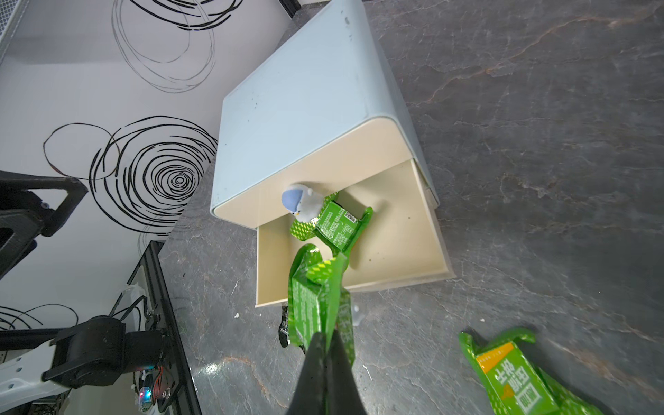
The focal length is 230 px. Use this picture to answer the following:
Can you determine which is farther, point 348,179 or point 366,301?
point 366,301

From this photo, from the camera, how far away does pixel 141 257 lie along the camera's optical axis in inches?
26.41

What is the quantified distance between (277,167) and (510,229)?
21.5cm

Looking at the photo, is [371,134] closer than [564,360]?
Yes

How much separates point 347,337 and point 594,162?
0.254 metres

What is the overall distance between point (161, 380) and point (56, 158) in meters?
0.476

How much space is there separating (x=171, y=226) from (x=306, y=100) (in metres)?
0.694

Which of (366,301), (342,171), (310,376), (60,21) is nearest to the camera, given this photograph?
(310,376)

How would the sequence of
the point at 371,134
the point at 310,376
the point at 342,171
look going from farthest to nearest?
1. the point at 342,171
2. the point at 371,134
3. the point at 310,376

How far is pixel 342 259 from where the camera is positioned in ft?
0.313

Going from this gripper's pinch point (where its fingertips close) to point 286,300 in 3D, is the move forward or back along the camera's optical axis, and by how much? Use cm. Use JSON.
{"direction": "forward", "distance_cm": 10.6}

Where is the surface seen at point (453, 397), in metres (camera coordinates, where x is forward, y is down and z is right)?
(0.201, 0.155, 0.112)

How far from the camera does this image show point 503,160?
23.3 centimetres

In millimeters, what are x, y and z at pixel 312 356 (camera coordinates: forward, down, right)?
(77, 47, -4)

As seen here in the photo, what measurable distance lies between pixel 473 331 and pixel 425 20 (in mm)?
387

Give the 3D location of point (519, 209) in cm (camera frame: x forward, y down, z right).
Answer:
(21.4, 0.3, 18.0)

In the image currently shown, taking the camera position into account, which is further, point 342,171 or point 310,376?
point 342,171

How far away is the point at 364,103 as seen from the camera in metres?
0.135

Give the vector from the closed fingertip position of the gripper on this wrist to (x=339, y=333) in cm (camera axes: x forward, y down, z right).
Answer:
(-0.5, -0.5, 0.5)

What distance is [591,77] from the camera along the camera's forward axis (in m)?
0.213

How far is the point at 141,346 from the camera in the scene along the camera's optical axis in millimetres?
421

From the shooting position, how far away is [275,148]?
0.172m

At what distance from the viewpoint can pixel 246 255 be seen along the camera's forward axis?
0.415 m

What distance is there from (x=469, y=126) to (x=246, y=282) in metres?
0.383

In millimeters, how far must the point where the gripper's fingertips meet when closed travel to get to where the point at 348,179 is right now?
112

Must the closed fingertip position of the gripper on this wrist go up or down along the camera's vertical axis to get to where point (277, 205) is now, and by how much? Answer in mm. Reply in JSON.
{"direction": "up", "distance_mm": 51}

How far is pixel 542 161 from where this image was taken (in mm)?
215
